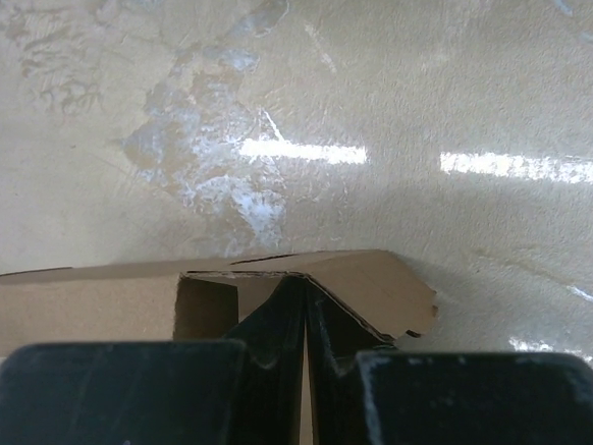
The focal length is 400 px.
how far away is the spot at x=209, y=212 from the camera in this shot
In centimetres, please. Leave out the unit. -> 19.6
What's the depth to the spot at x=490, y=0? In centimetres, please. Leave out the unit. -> 14.2
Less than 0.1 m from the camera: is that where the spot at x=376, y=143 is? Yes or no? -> no
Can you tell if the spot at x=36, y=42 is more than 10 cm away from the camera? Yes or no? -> yes
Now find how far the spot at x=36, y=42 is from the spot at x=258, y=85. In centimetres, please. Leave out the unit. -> 16.1
